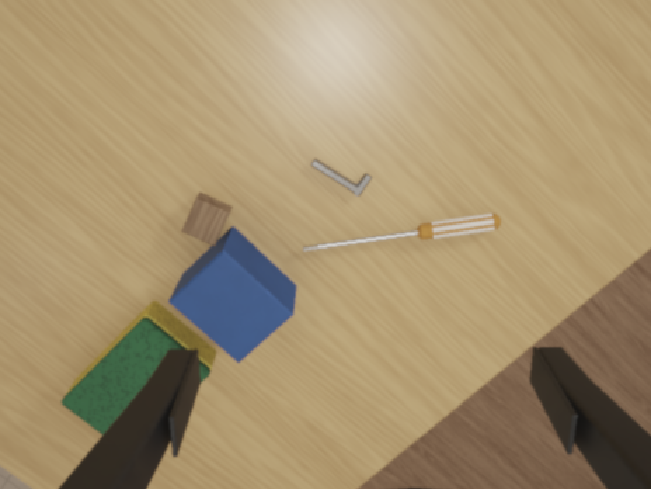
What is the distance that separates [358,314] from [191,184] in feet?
0.470

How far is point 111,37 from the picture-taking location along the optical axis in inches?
16.36

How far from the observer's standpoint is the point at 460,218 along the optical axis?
17.62 inches

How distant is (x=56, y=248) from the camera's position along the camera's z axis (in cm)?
46.4

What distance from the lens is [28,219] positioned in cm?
45.8

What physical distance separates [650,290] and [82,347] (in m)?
1.276

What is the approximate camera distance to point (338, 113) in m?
0.430

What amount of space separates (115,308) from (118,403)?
64 mm

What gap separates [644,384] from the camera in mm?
1523

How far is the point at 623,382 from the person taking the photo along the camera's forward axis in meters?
1.523

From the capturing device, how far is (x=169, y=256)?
1.528ft

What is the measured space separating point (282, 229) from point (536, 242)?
0.554 ft

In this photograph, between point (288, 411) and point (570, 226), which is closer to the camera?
point (570, 226)

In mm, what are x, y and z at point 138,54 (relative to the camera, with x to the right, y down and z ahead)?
(-114, -116, 419)

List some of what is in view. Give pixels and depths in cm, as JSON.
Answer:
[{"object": "hex key", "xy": [343, 179], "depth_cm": 44.0}, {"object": "screwdriver", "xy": [428, 231], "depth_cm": 44.6}, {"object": "block", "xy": [235, 295], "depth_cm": 42.5}, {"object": "sponge", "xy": [132, 366], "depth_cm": 46.0}]

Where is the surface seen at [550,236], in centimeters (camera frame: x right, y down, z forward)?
(14.9, -0.5, 45.8)
